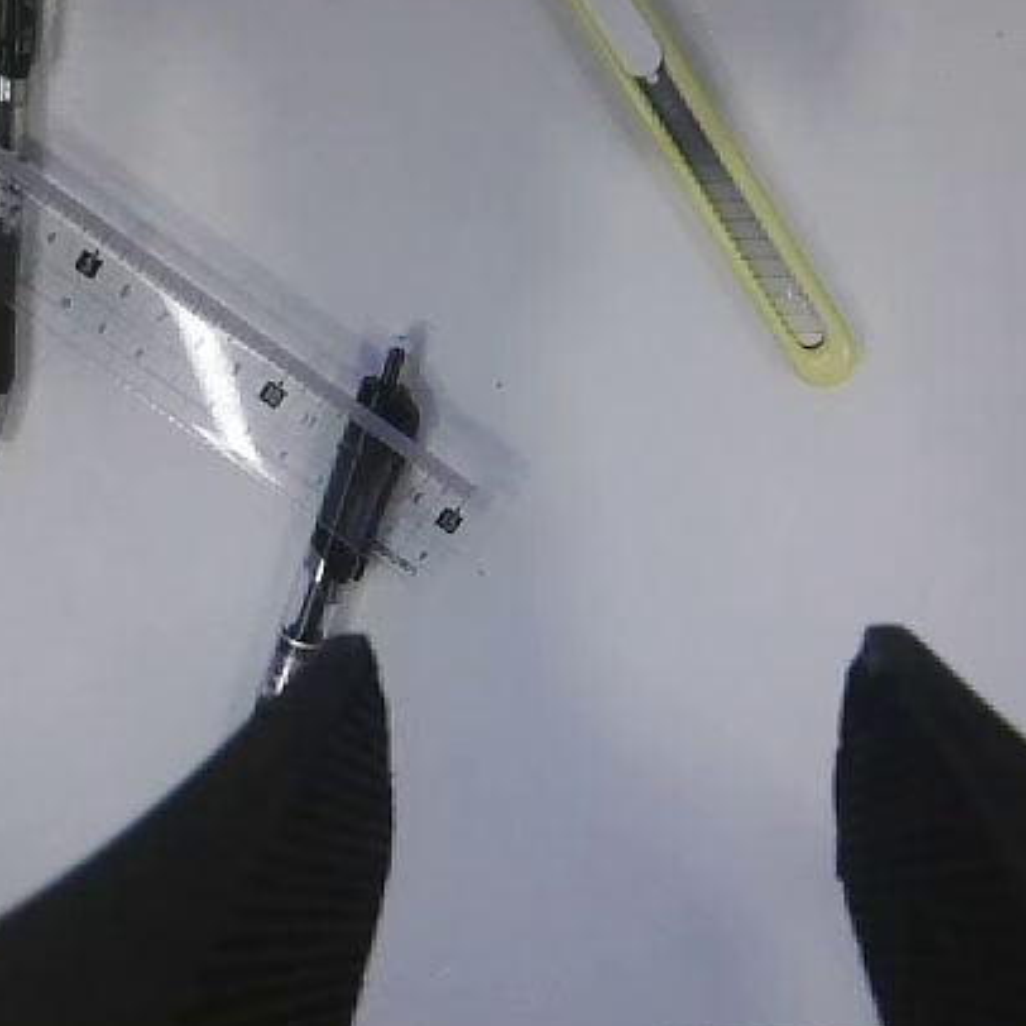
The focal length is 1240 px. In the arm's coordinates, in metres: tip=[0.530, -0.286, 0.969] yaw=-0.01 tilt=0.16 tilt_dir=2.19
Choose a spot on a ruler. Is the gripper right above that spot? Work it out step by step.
Ruler: pixel (109, 284)
Where the gripper would land: (659, 298)
Offset right in the picture ≈ -0.125 m
Offset up in the picture ≈ 0.003 m
Picture right, in the arm's axes = (cos(yaw), sin(yaw)) = (cos(-0.01), sin(-0.01)) = (1.000, -0.010)
Picture up, in the arm's axes = (-sin(yaw), cos(yaw)) = (0.010, 1.000)
Move = offset right × picture right + offset up × picture up = -0.125 × (1.000, -0.010) + 0.003 × (0.010, 1.000) = (-0.125, 0.004) m
Target = tip + move = (0.530, -0.286) + (-0.125, 0.004) = (0.405, -0.282) m
Length of the move = √((-0.125)² + 0.004²) = 0.125 m
Lined up (within 0.02 m)? 0.125 ≥ 0.02, so no
